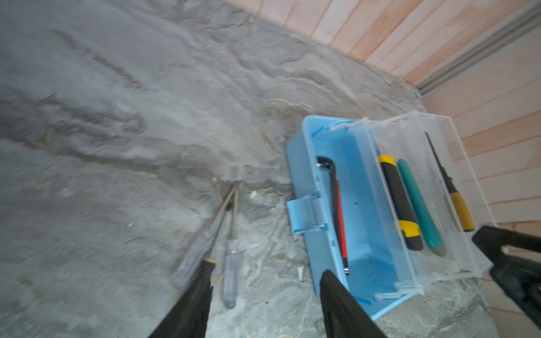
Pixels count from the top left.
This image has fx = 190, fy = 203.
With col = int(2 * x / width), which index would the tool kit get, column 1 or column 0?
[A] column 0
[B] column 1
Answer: B
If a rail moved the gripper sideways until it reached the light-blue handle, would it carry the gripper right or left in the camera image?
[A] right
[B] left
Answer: A
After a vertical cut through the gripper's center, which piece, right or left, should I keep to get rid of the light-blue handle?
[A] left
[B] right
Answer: A
